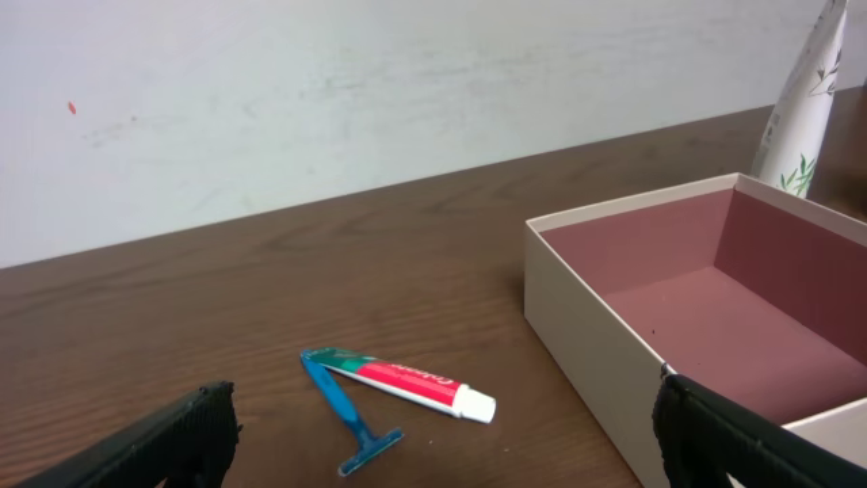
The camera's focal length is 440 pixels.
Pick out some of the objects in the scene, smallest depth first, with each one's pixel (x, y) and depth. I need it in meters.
1. blue razor: [370, 446], 0.273 m
2. red toothpaste tube: [453, 397], 0.283 m
3. white box: [744, 288], 0.365 m

